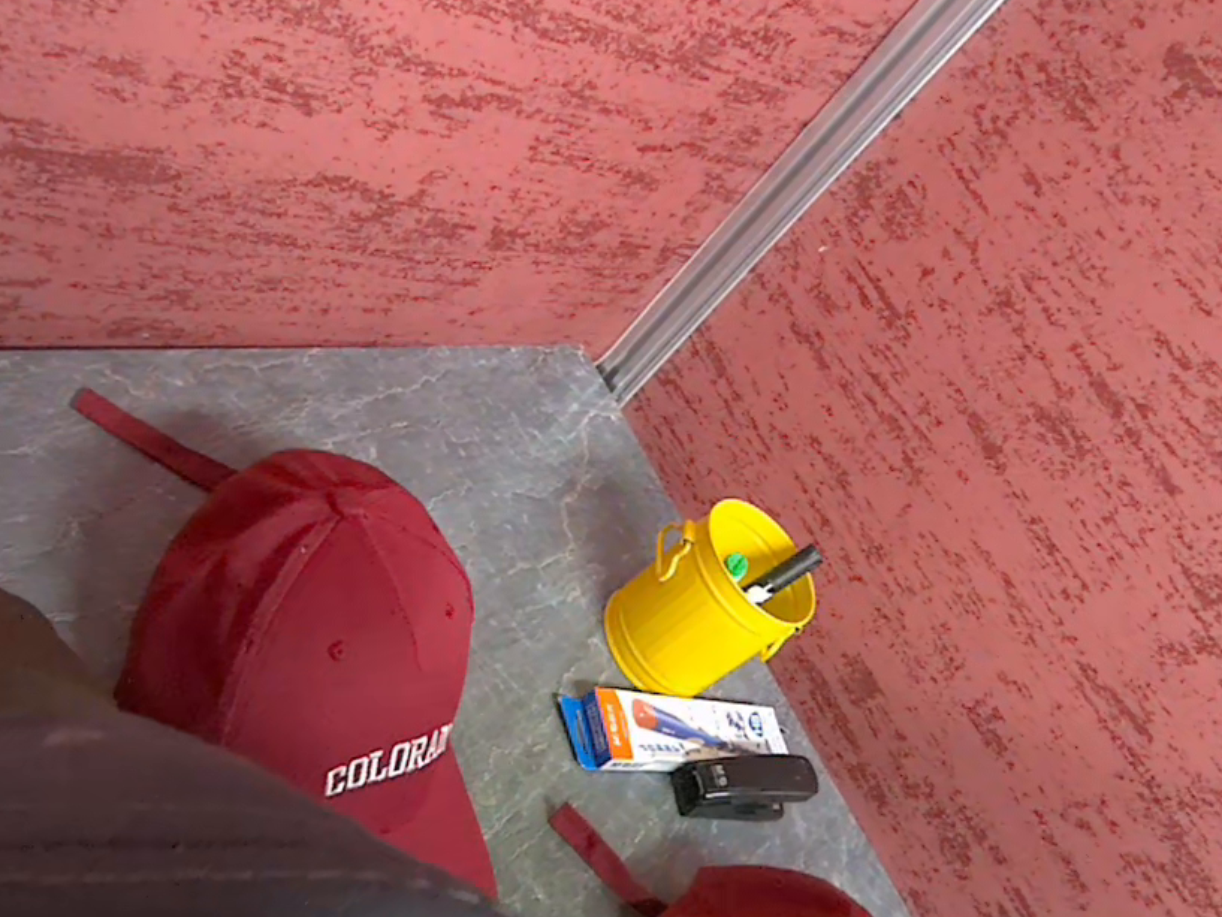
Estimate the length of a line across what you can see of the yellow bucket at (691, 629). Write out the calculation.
Real size ≈ 14.3 cm
Edge pixels: (608, 649), (793, 553)
Size in pixels = √((793 − 608)² + (649 − 553)²) = 208 px
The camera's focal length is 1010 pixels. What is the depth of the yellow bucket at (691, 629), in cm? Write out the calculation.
Depth = focal length × real size ÷ size in pixels = 1010 × 14.3 ÷ 208 = 69.4 cm
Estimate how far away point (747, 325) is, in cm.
87.1
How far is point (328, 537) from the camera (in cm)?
46.5
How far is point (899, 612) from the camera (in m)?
0.808
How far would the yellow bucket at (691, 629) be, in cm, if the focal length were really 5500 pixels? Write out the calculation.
Depth = focal length × real size ÷ size in pixels = 5500 × 14.3 ÷ 208 = 378.1 cm
